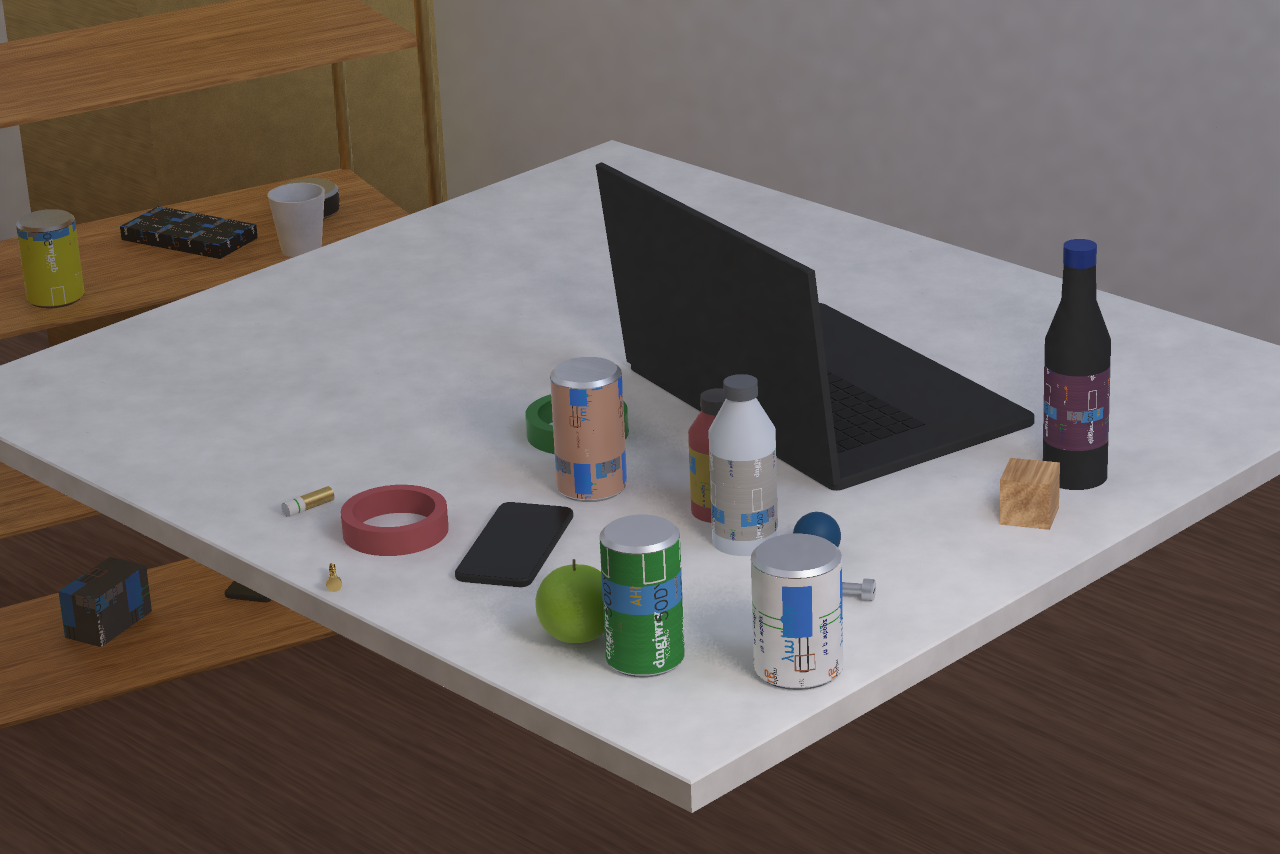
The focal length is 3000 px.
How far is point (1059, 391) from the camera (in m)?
2.731
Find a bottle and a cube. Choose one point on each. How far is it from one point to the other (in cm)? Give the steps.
Bottle: at (742, 470), depth ≈ 263.9 cm
Cube: at (1029, 493), depth ≈ 268.7 cm
Offset in the image plane ≈ 26.0 cm
Depth offset = 268.7 − 263.9 = 4.8 cm
Straight-line distance = √(offset in the image plane² + depth offset²) = √(26.0² + 4.8²) = 26.4 cm
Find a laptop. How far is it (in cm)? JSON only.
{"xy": [770, 331], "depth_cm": 277.0}
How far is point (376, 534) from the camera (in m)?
2.696
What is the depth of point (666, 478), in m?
2.824
